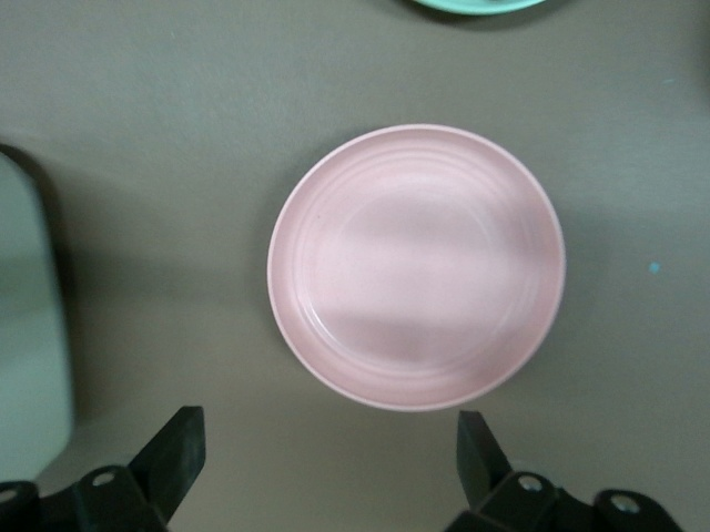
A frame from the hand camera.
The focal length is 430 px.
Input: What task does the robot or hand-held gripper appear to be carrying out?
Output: Possibly picking up or arranging tableware.
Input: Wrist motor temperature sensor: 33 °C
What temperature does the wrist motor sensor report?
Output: 33 °C
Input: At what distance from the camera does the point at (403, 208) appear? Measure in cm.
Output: 29.9 cm
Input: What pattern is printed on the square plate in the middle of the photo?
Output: The plate in the middle is round rather than square, and no printed pattern is visible on it.
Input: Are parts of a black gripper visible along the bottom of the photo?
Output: Yes, they are.
